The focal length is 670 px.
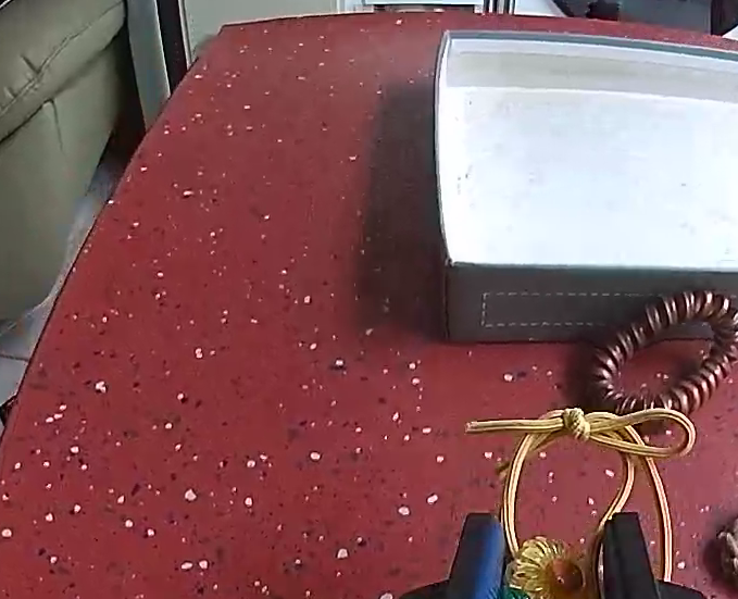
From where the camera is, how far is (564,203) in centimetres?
28.9

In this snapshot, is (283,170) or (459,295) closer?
(459,295)

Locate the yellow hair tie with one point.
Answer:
[586,487]

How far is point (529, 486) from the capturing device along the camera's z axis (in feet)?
0.631

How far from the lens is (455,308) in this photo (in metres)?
0.224

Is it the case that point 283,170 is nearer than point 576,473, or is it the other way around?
point 576,473

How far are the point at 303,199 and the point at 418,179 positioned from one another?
0.181 feet

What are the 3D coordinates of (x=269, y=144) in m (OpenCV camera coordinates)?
(-0.057, -0.084, 0.358)

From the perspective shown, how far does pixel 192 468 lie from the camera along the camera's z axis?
21.2cm

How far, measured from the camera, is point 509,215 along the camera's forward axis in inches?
11.24

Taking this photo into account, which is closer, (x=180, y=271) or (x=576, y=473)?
(x=576, y=473)

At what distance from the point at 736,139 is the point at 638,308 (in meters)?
0.185

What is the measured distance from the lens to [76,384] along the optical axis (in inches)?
9.62

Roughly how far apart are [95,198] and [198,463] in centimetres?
100.4

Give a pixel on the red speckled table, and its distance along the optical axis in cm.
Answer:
[244,444], 21.7 cm

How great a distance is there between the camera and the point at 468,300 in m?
0.221

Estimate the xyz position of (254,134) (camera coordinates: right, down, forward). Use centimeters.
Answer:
(-6.7, -9.2, 36.8)

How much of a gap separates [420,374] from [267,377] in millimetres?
54

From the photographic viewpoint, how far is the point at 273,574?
0.182m
